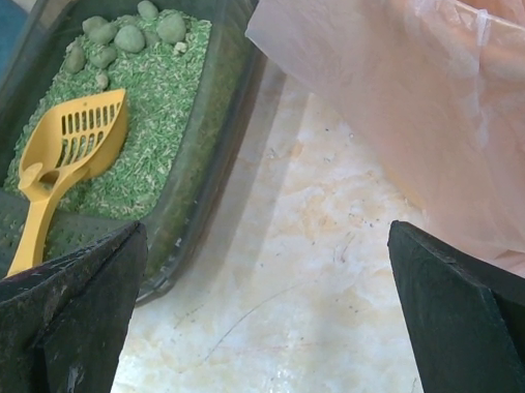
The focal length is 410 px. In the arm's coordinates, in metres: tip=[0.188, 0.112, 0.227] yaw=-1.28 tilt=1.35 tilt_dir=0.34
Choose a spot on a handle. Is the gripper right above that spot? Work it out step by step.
Handle: at (28, 255)
Spot straight below the gripper: (324, 314)
Offset right in the image ~ -0.219 m
Offset up in the image ~ 0.035 m
Image right, in the arm's axes = (cos(yaw), sin(yaw)) = (cos(-1.28), sin(-1.28)) = (0.287, -0.958)
Image up, in the arm's axes = (-sin(yaw), cos(yaw)) = (0.958, 0.287)
Move = offset right * image right + offset up * image up = -0.219 * (0.287, -0.958) + 0.035 * (0.958, 0.287) = (-0.029, 0.220) m
Target = tip + move = (0.188, 0.112) + (-0.029, 0.220) = (0.159, 0.332) m
Length of the move = sqrt((-0.029)**2 + 0.220**2) = 0.222 m
Lined up (within 0.02 m)? 0.222 >= 0.02, so no
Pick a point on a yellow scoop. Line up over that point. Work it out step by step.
Yellow scoop: at (77, 140)
Spot straight below the gripper: (324, 314)
Offset right in the image ~ -0.246 m
Offset up in the image ~ 0.174 m
Image right, in the arm's axes = (cos(yaw), sin(yaw)) = (cos(-1.28), sin(-1.28)) = (0.287, -0.958)
Image up, in the arm's axes = (-sin(yaw), cos(yaw)) = (0.958, 0.287)
Move = offset right * image right + offset up * image up = -0.246 * (0.287, -0.958) + 0.174 * (0.958, 0.287) = (0.096, 0.286) m
Target = tip + move = (0.188, 0.112) + (0.096, 0.286) = (0.284, 0.398) m
Length of the move = sqrt(0.096**2 + 0.286**2) = 0.302 m
Lined up already (within 0.02 m)? 0.302 >= 0.02, so no
